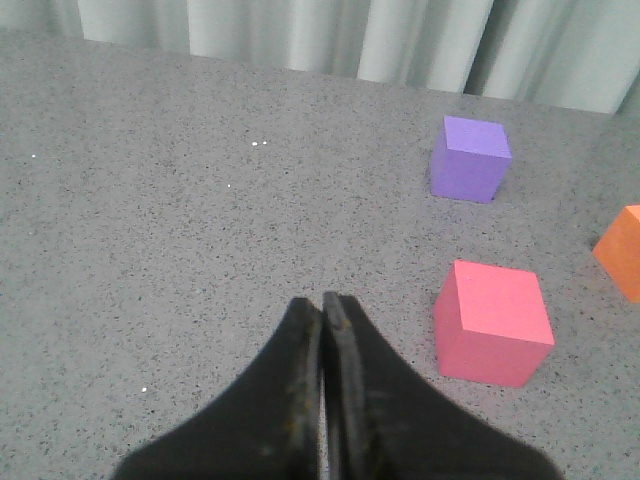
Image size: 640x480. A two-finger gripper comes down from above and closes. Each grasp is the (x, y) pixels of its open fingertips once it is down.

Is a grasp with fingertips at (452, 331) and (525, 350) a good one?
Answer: No

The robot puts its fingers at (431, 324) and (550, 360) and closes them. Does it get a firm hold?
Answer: Yes

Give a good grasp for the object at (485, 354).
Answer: [[430, 292], [548, 360]]

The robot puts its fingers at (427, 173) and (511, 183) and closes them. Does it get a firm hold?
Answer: Yes

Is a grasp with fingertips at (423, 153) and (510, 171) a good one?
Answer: Yes

